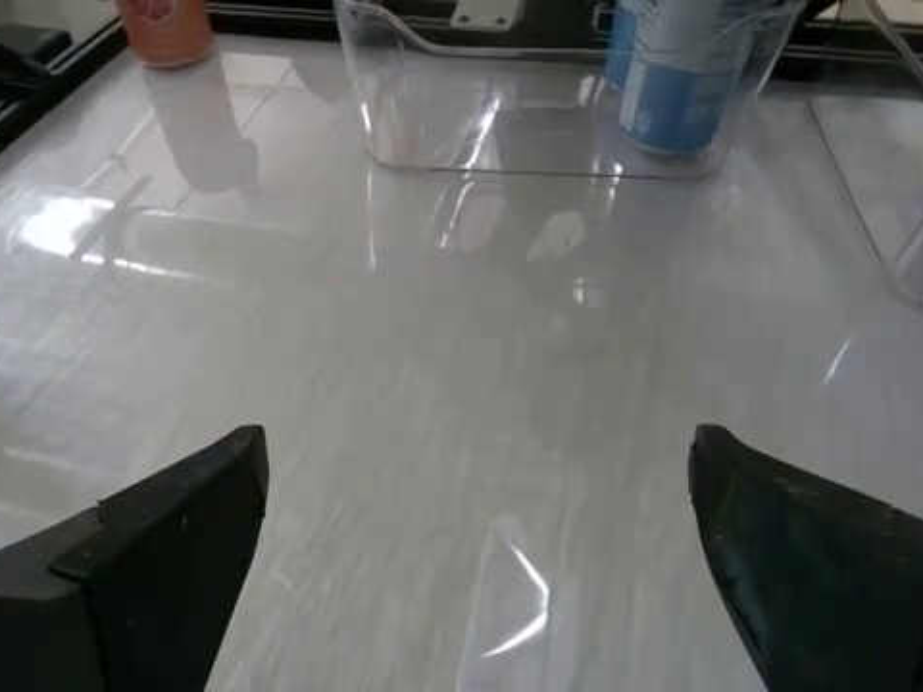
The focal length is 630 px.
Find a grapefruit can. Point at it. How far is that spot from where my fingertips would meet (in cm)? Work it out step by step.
Where the fingertips would meet: at (481, 460), depth: about 11.0 cm
Grapefruit can: at (170, 31), depth: about 49.6 cm
Ahead = object depth - fingertip depth = 49.6 - 11.0 = 38.6 cm
Right of the fingertips: about -21.4 cm
Down from the fingertips: about -27.6 cm
Distance = sqrt(ahead^2 + right^2 + down^2) = sqrt(38.6^2 + (-21.4)^2 + (-27.6)^2) = 52.1 cm
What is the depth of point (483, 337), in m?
0.318
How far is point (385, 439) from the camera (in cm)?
28.1
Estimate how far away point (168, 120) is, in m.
0.468
